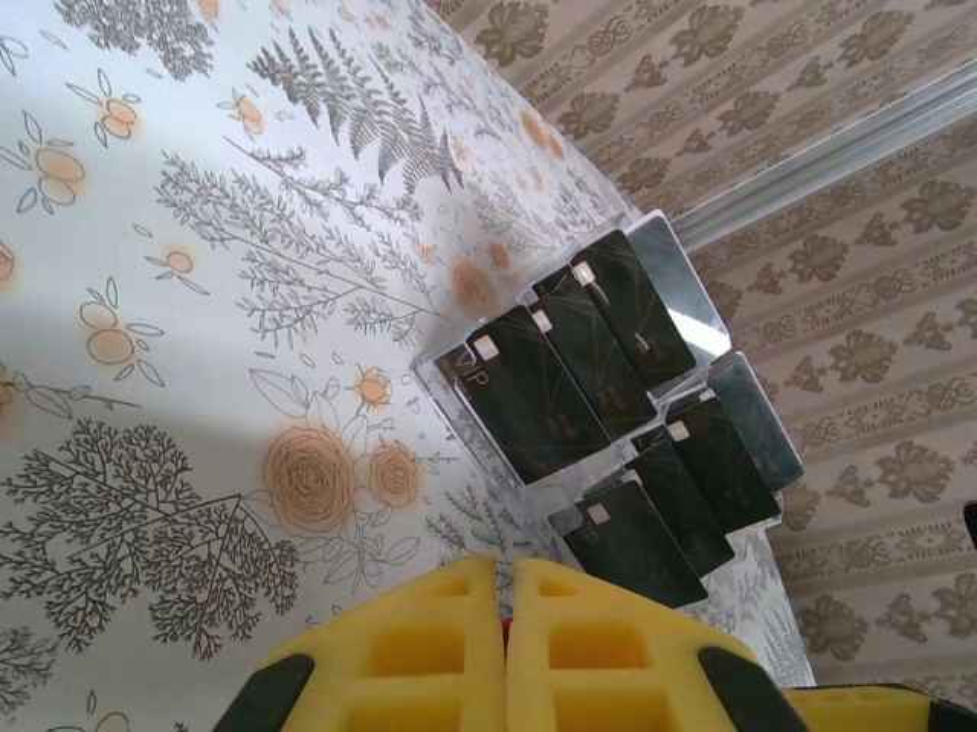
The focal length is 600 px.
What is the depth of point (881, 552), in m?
0.63
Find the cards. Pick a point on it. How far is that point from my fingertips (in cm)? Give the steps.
Where the fingertips would meet: at (505, 584), depth ~ 9.4 cm
Cards: at (588, 366), depth ~ 30.0 cm
Forward = object depth - fingertip depth = 30.0 - 9.4 = 20.6 cm
Right of the fingertips ~ 4.6 cm
Down from the fingertips ~ -3.5 cm
Distance = sqrt(forward**2 + right**2 + down**2) = sqrt(20.6**2 + 4.6**2 + (-3.5)**2) = 21.4 cm
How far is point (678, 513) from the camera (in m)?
0.32
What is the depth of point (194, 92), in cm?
24.0
